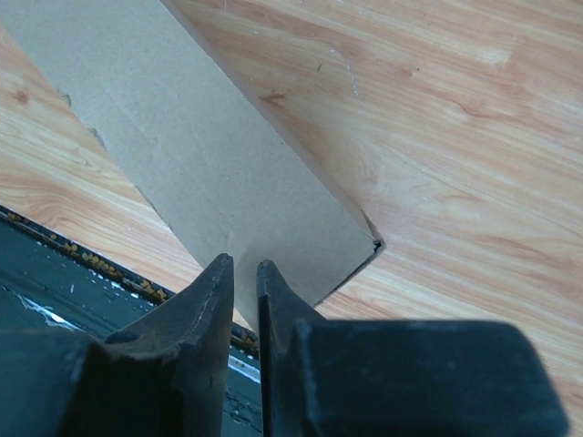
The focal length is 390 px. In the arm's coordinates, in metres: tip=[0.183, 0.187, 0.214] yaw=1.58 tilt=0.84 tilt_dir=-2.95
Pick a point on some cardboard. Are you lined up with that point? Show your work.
Cardboard: pixel (242, 195)
Where the gripper would land if lowered vertically: (301, 223)
Error right in the image ≈ -0.003 m
Error up in the image ≈ 0.026 m
Image right, in the arm's axes = (cos(yaw), sin(yaw)) = (cos(1.58), sin(1.58)) = (-0.009, 1.000)
Image up, in the arm's axes = (-sin(yaw), cos(yaw)) = (-1.000, -0.009)
Move = error right * image right + error up * image up = -0.003 * (-0.009, 1.000) + 0.026 * (-1.000, -0.009) = (-0.026, -0.003) m
Target = tip + move = (0.183, 0.187) + (-0.026, -0.003) = (0.157, 0.184) m
Length of the move = sqrt((-0.026)^2 + (-0.003)^2) = 0.026 m
Lined up (within 0.02 m)? 0.026 >= 0.02, so no
